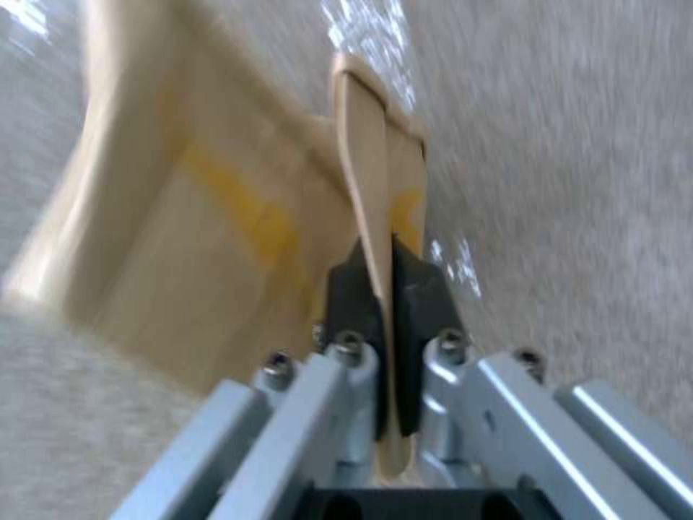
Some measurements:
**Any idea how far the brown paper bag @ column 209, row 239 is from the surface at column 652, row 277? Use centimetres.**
Approx. 20 cm.

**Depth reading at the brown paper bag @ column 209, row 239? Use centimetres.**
Approx. 13 cm.

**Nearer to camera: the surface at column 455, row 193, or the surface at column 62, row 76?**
The surface at column 455, row 193.

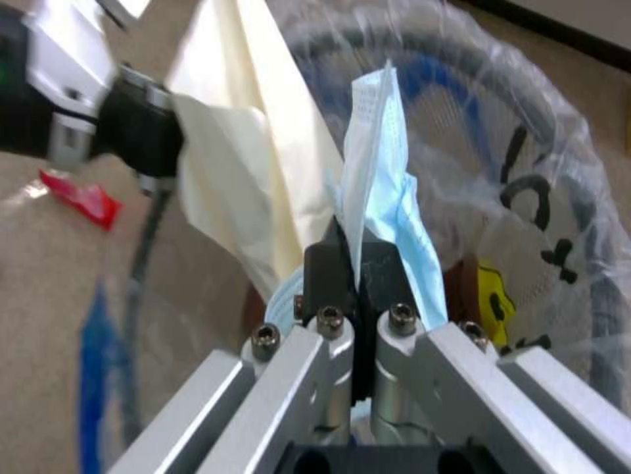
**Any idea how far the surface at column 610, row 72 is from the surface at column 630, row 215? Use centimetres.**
Approx. 63 cm.

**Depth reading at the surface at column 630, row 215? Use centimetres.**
Approx. 78 cm.

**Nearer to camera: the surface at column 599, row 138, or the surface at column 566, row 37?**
The surface at column 599, row 138.

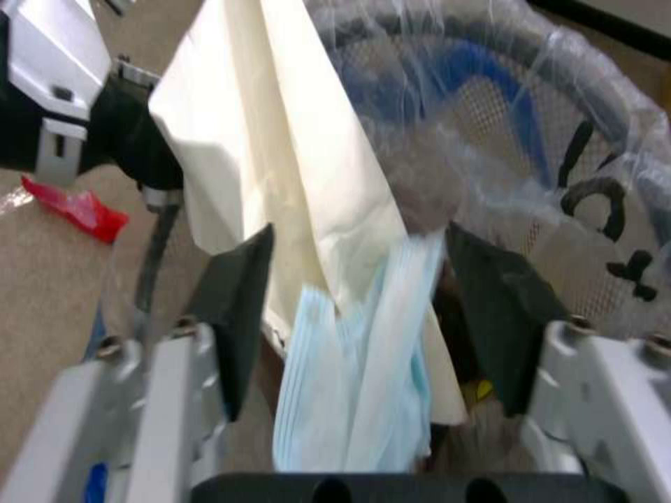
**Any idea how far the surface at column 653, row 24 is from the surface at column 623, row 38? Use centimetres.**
Approx. 7 cm.

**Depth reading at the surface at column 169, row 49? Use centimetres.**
Approx. 97 cm.

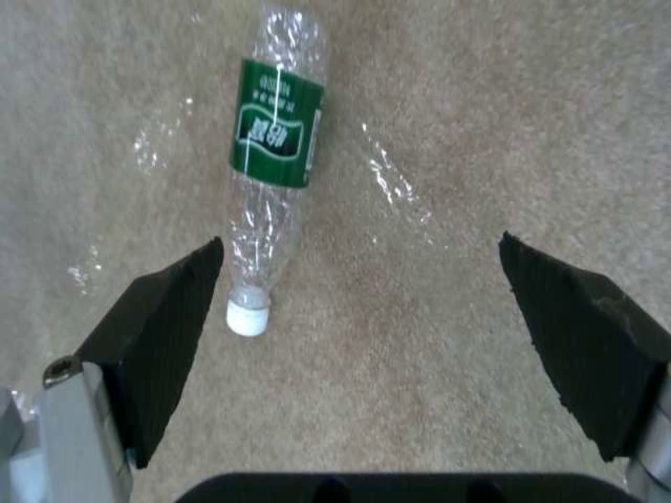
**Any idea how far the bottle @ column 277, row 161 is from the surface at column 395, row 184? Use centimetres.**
Approx. 9 cm.

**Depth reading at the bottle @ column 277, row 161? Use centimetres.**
Approx. 23 cm.

